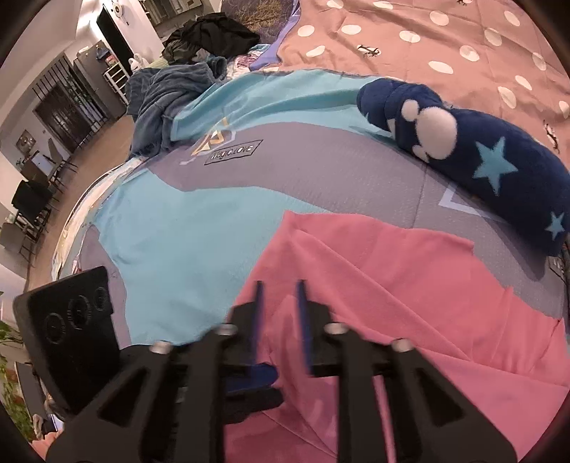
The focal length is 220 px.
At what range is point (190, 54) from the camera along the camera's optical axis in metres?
0.655

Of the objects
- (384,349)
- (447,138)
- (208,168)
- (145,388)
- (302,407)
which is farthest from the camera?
(208,168)

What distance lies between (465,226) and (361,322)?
141 millimetres

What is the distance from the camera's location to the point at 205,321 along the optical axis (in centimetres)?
18.4

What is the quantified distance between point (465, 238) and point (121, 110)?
15.263 feet

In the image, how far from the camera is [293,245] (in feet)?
0.587

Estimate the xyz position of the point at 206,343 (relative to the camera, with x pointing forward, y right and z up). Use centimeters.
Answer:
(7.1, -2.8, -4.1)

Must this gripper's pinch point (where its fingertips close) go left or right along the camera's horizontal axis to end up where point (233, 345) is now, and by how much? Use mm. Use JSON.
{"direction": "left", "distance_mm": 20}

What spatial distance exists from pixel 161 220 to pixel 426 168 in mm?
484

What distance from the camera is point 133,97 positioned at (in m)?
0.673

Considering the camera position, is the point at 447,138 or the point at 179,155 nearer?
the point at 447,138

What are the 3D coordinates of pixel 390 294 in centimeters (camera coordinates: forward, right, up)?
(14.8, 8.2, -4.7)

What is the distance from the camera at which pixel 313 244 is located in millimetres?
181

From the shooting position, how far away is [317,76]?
414 millimetres

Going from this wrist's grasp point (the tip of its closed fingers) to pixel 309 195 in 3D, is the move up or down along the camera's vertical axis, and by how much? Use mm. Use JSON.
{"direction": "up", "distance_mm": 74}

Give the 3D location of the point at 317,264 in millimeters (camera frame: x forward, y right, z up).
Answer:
(171, 27, -25)

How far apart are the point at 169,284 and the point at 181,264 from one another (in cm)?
2.8

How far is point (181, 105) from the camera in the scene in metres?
0.550

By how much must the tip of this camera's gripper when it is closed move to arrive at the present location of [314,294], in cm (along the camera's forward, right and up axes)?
(3.3, 2.4, -1.1)

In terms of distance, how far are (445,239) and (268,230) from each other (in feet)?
0.548

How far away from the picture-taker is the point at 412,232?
0.166 m

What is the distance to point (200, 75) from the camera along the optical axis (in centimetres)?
53.5

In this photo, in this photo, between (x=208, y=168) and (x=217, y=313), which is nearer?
(x=217, y=313)

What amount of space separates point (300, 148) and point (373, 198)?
12.9 centimetres

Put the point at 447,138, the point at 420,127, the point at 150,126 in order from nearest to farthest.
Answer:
the point at 447,138
the point at 420,127
the point at 150,126

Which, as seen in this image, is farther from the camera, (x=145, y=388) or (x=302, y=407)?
(x=302, y=407)

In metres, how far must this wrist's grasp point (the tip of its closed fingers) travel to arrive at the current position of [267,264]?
0.055
